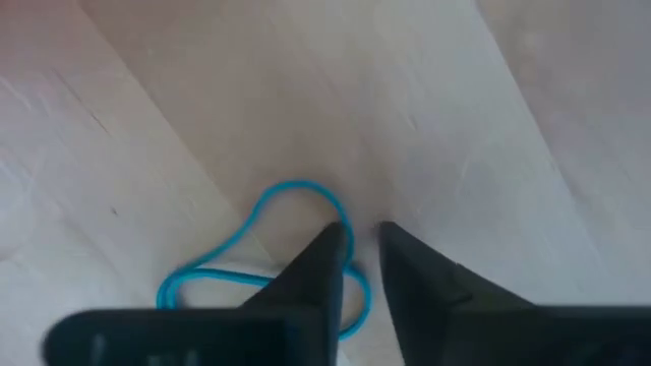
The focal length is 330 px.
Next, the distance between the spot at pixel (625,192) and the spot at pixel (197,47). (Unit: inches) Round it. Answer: 5 in
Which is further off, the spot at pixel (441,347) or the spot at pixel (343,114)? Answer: the spot at pixel (343,114)
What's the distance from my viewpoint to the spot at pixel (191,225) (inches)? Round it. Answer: 4 in
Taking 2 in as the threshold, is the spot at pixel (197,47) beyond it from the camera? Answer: yes
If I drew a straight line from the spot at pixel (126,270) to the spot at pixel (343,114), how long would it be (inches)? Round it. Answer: 3 in
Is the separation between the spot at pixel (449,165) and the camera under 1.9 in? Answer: no
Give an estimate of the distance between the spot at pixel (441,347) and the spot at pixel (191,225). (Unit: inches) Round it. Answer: 3 in
